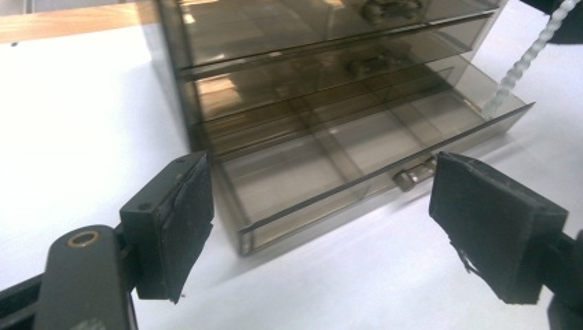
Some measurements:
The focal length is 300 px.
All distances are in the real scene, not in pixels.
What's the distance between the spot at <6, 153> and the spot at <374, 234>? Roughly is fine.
229 mm.
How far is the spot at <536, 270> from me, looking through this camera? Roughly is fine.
64 mm.
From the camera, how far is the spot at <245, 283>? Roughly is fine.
147 mm.
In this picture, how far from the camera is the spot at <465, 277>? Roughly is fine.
159 mm.
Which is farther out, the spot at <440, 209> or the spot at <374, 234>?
The spot at <374, 234>.
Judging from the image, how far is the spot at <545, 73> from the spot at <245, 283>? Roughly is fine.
368 mm.
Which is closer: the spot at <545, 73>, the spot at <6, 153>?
The spot at <6, 153>.
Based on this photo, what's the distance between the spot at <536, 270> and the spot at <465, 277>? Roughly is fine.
110 mm.
